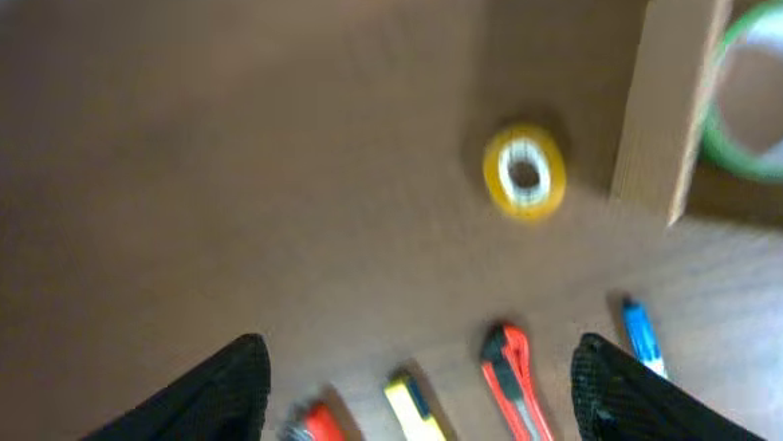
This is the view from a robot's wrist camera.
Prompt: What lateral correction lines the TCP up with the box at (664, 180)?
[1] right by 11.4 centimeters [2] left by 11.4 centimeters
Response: [1] right by 11.4 centimeters

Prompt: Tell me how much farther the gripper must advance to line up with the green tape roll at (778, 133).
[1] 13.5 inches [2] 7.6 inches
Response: [2] 7.6 inches

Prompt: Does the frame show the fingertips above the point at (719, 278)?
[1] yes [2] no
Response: [2] no

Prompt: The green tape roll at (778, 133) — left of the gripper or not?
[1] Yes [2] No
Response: [2] No

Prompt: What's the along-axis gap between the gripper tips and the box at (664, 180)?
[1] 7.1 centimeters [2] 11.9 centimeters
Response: [2] 11.9 centimeters

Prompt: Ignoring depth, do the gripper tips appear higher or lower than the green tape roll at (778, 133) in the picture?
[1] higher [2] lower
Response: [2] lower

